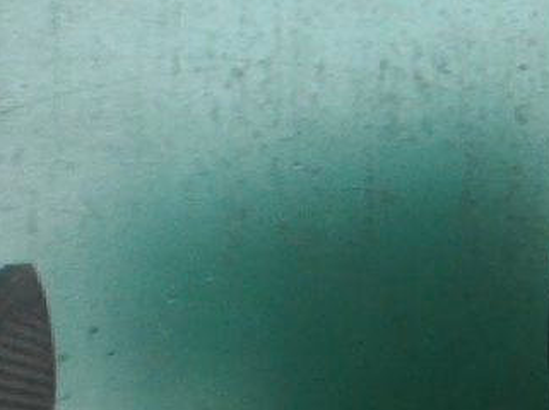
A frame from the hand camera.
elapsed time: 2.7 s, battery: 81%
1. 40 centimetres forward along the gripper axis — would that still leave it short of the teal-green cover seen at (300, 35)? Write 1 for yes and 0 for no.
0
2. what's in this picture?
a close-up of a speckled teal-green surface with a darker shaded patch, plus a dark ridged piece, likely a gripper finger, poking in at the lower left.
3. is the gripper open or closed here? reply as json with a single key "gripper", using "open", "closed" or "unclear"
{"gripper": "unclear"}
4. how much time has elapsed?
2.7 s have elapsed.
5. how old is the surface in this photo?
i can't tell its age from a photo.
